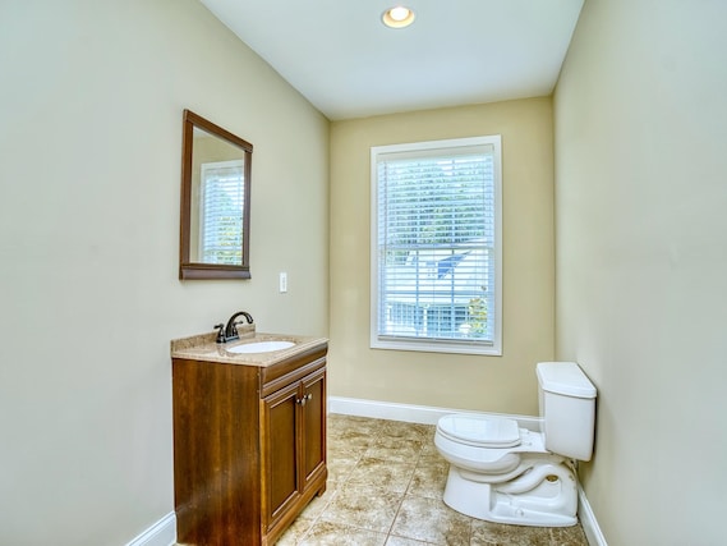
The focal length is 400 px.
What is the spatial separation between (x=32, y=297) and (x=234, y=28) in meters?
1.72

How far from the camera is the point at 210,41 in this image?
2008 mm

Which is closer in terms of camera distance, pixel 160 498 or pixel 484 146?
pixel 160 498

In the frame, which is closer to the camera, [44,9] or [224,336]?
[44,9]

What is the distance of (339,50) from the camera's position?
2397 mm

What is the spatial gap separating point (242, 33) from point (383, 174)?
60.0 inches

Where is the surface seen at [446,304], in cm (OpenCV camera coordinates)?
(66, 25, 320)

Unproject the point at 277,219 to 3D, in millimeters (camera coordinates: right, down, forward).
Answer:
(-579, -362, 2672)

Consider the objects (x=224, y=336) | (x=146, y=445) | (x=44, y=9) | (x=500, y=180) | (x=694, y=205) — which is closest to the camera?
(x=694, y=205)

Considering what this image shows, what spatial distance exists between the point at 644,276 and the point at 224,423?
1.63 meters

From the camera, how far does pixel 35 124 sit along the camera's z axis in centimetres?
123

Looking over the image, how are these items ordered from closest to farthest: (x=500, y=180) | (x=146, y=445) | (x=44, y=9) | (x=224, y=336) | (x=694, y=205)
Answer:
(x=694, y=205) < (x=44, y=9) < (x=146, y=445) < (x=224, y=336) < (x=500, y=180)

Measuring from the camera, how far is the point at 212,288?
202 cm

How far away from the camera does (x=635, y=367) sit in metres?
1.35

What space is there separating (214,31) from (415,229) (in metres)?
1.94

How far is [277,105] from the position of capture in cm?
265

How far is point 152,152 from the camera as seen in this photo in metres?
1.67

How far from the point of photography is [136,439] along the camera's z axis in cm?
158

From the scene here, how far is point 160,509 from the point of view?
169 centimetres

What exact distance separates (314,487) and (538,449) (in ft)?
3.79

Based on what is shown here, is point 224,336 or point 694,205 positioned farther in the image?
point 224,336

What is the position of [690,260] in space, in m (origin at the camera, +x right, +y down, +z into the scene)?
(0.81, -0.03, 1.01)

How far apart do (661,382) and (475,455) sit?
1.07 m
